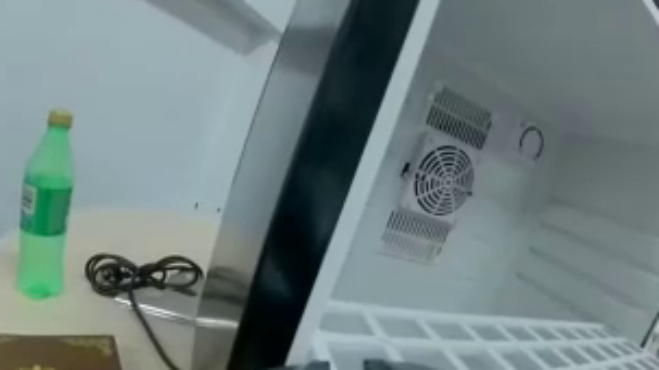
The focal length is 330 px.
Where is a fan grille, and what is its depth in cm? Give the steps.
Position in the image: (444, 177)
Edges: (443, 146), (443, 216)
Span in pixels = 216 - 146 = 70 px
Actual span ≈ 8.2 cm
Distance from the camera = focal length · actual span / span in pixels = 330 · 8.2 / 70 = 38.7 cm
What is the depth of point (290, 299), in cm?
12.0
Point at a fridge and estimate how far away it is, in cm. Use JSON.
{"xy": [492, 177], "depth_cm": 39.6}
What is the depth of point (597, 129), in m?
0.359
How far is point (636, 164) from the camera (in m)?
0.314
